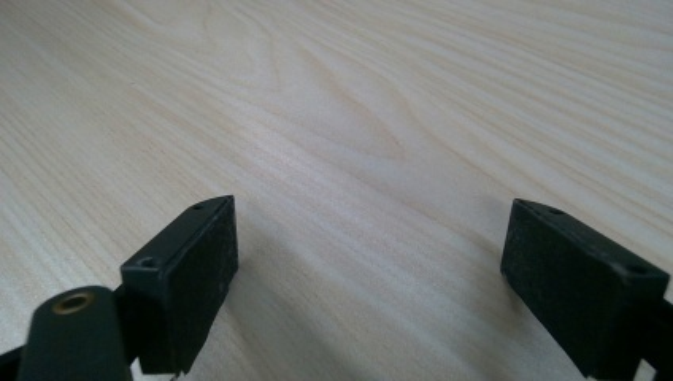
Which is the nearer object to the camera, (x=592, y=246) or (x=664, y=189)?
(x=592, y=246)

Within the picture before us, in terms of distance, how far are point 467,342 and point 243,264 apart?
0.221 feet

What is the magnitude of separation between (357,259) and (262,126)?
6.2 cm

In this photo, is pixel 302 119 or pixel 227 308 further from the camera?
pixel 302 119

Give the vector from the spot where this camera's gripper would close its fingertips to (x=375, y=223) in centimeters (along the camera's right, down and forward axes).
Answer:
(0.4, 0.4, -0.2)

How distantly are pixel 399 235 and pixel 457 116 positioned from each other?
55mm

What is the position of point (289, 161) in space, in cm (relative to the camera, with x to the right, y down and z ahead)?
(-1.6, -1.0, 12.2)

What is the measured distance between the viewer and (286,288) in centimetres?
10.1

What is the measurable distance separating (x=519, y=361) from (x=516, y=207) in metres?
0.043

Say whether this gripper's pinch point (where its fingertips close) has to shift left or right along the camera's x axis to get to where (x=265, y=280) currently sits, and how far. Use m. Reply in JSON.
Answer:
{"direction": "left", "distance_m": 0.029}

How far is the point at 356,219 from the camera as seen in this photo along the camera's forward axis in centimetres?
11.1

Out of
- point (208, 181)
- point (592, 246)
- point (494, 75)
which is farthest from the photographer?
point (494, 75)

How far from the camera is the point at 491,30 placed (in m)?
0.156

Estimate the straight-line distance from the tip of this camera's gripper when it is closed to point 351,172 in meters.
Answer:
0.015

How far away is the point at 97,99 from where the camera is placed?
13.7 centimetres

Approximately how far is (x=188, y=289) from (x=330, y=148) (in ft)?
0.243

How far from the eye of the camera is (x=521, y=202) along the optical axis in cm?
8.2

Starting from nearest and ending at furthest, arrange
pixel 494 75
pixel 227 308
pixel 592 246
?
pixel 592 246 < pixel 227 308 < pixel 494 75

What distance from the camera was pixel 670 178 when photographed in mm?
119

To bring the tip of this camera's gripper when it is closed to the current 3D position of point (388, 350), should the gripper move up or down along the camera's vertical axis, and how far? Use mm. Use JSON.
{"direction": "down", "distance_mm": 36}

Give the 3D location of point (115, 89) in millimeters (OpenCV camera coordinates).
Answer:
(-90, -41, 139)

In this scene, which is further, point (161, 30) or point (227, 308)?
point (161, 30)

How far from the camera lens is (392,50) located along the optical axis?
0.492 feet

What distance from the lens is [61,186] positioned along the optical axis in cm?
11.8

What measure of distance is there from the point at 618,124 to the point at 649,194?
0.099 ft

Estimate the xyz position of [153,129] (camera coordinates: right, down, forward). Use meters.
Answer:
(-0.069, -0.023, 0.129)

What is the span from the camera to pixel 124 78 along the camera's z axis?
0.467 feet
